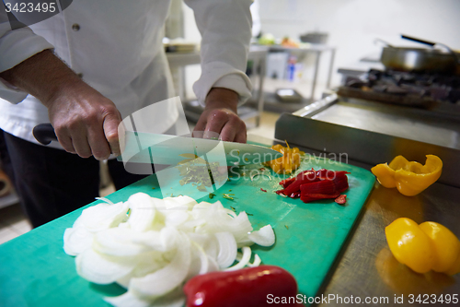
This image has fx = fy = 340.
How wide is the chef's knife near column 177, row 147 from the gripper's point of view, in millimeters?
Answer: I'd estimate 45 mm.
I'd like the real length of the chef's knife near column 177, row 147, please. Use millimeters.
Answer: It's 404 mm long.
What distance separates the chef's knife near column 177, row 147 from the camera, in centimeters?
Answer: Maybe 55.9 cm.
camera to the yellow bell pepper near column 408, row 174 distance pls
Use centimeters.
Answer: It's 50.8 cm away.
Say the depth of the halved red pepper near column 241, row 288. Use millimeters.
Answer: 316 mm or so.
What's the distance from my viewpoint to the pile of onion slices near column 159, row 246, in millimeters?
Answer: About 355 mm from the camera.
